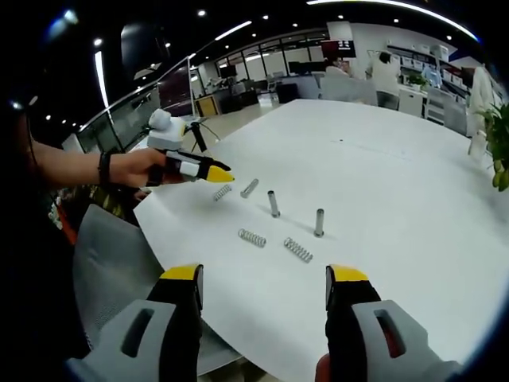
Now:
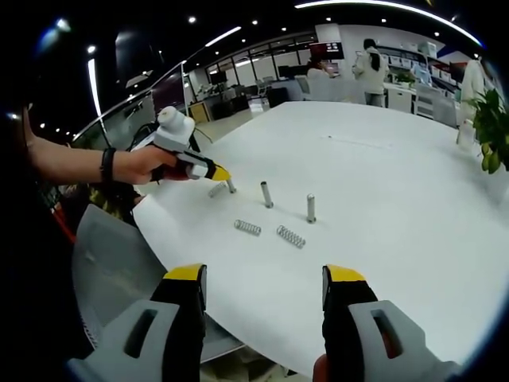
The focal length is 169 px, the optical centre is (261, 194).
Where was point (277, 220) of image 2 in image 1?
[284, 232]
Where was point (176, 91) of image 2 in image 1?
[185, 84]
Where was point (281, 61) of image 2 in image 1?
[292, 57]
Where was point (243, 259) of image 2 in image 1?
[246, 271]
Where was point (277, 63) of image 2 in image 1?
[287, 58]
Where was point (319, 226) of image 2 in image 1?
[327, 240]
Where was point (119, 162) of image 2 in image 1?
[116, 165]
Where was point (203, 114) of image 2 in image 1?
[211, 108]
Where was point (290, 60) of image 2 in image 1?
[301, 56]
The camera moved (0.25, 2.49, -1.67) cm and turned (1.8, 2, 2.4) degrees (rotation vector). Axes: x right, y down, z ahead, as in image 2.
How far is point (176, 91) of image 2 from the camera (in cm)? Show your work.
Same point in image 1: (185, 84)
Lens distortion: too large to triangulate
Depth by eye ≈ 49.2 cm
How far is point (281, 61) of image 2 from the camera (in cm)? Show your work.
Same point in image 1: (292, 57)
Lens distortion: too large to triangulate
Depth by eye ≈ 446.0 cm
